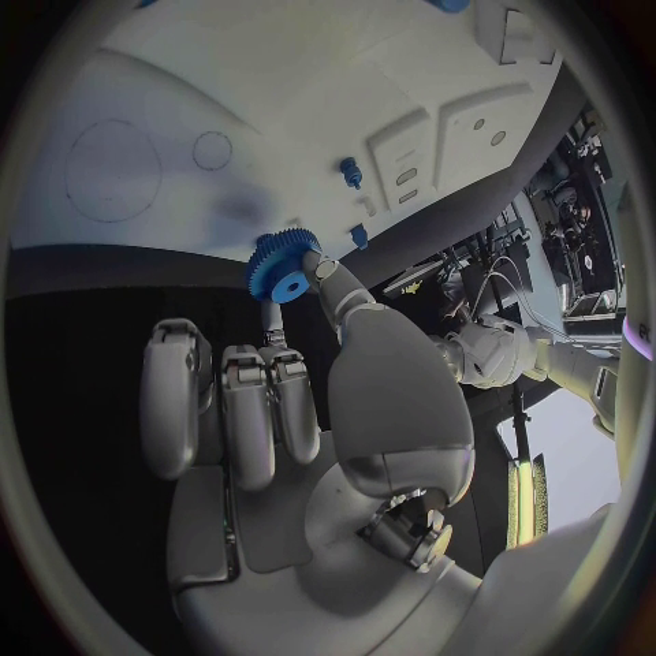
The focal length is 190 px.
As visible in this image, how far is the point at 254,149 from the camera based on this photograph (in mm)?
89

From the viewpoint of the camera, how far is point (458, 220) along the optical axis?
0.332m

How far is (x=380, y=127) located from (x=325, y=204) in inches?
3.16

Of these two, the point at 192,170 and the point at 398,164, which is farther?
the point at 398,164

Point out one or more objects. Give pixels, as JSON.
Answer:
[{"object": "blue gear", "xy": [280, 267]}]

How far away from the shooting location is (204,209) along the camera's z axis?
11.0cm

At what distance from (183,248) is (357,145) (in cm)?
16.1

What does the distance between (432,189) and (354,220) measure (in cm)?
11.2

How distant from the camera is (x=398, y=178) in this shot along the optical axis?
14.9 centimetres

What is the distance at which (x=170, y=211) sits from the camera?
9.3 centimetres

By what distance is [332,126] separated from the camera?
0.092m

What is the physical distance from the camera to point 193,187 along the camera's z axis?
89 mm

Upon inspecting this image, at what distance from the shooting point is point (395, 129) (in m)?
0.100

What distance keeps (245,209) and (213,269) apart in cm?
9.5

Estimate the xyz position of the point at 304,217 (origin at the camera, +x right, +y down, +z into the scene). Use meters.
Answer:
(-0.019, -0.090, 0.175)

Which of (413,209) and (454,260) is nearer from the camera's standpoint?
(413,209)

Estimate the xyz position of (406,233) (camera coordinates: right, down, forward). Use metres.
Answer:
(0.158, -0.144, 0.311)

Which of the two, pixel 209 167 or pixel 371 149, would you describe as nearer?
pixel 209 167
